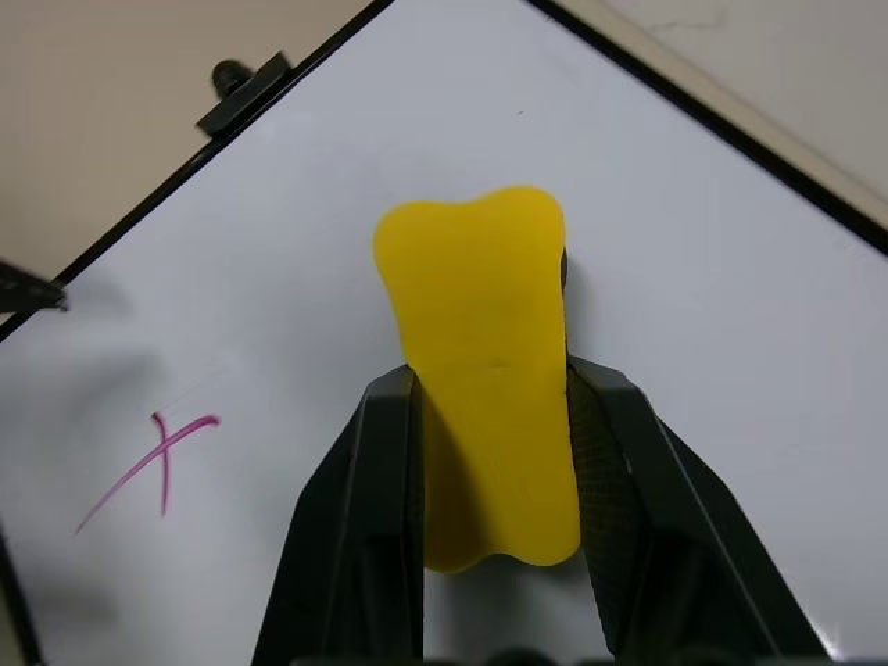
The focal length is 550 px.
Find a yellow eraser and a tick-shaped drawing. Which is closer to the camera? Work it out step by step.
Yellow eraser: at (469, 271), depth ≈ 9.7 cm
Tick-shaped drawing: at (161, 450), depth ≈ 13.5 cm
Depths: 9.7 < 13.5
Closer: yellow eraser
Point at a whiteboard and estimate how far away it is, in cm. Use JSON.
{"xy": [183, 350], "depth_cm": 14.1}
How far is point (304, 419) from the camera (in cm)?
12.8
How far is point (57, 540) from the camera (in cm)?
13.4
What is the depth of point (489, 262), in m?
0.10
